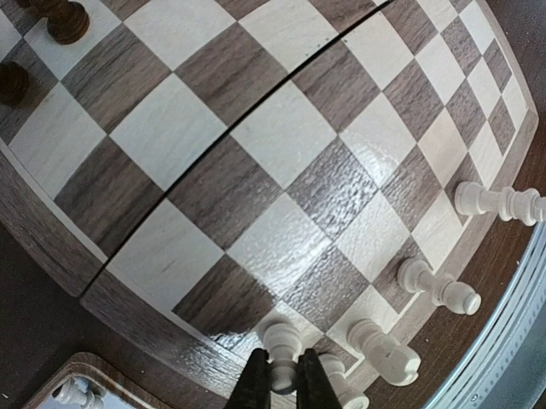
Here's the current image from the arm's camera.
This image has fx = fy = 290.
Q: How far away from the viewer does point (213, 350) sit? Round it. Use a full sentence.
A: The picture puts point (213, 350) at a depth of 0.10 m.
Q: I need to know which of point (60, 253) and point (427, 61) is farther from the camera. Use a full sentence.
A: For point (60, 253) versus point (427, 61), the deeper object is point (427, 61).
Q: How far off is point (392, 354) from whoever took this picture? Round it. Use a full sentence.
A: Seen from the camera, point (392, 354) lies at a depth of 0.10 m.
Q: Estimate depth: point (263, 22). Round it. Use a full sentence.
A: The z-distance from the camera to point (263, 22) is 0.09 m.
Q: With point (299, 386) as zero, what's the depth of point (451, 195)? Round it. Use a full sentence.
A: Point (451, 195) is more remote from the camera than point (299, 386) by 0.05 m.
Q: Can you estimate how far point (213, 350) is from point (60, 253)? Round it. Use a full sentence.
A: Measured in 3D, the distance from point (60, 253) to point (213, 350) is 0.07 m.
